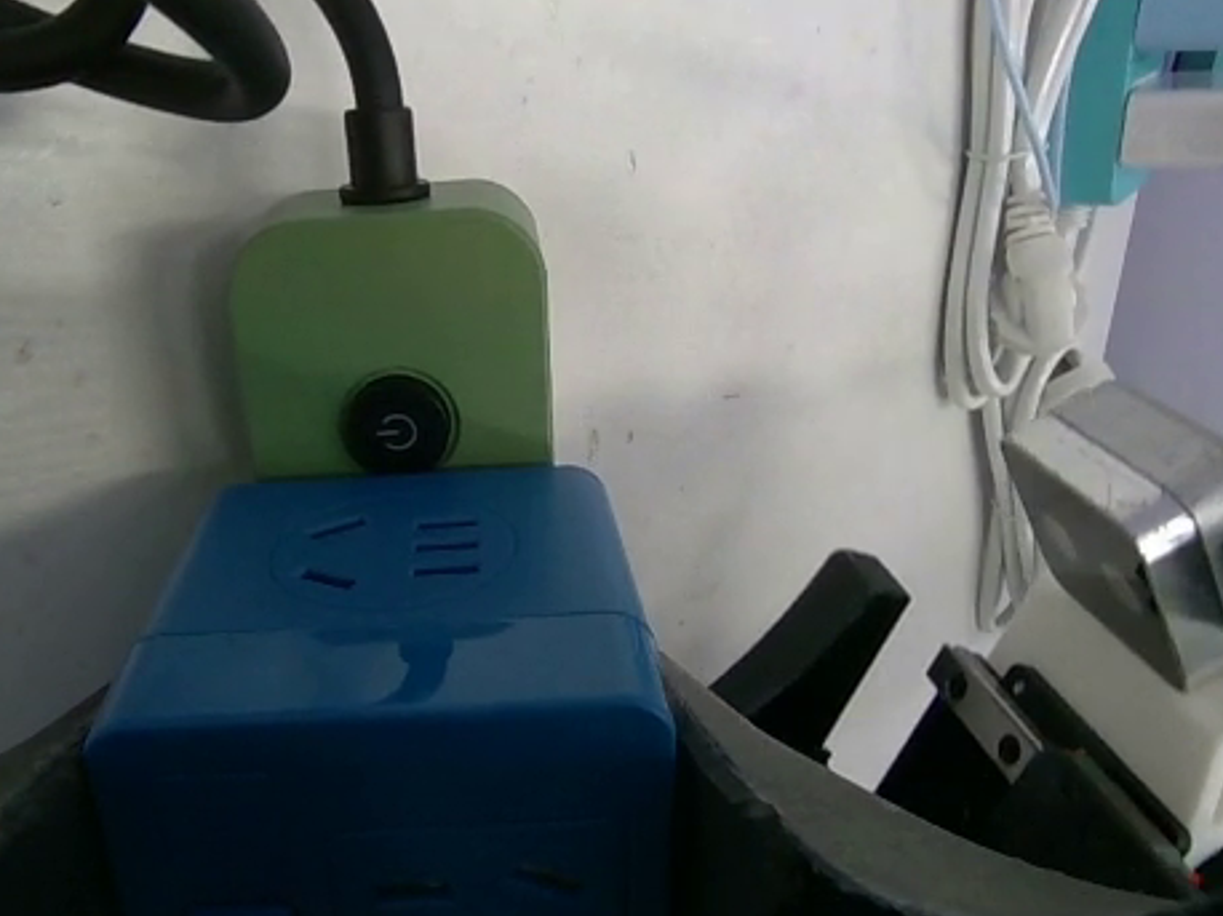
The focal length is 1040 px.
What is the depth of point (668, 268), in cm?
25.6
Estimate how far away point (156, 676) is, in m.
0.108
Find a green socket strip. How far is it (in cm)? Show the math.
Location: (364, 308)
Opposite edges: (235, 336), (547, 319)
Apparent size = sqrt((547 - 235)**2 + (336 - 319)**2) = 312 px
Actual size ~ 4.4 cm
Distance = focal length * actual size / apparent size = 1040 * 4.4 / 312 = 14.7 cm
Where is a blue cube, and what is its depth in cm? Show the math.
Location: (383, 743)
Opposite edges: (100, 813), (671, 780)
Apparent size = sqrt((671 - 100)**2 + (813 - 780)**2) = 572 px
Actual size ~ 5.7 cm
Distance = focal length * actual size / apparent size = 1040 * 5.7 / 572 = 10.4 cm
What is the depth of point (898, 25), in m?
0.312
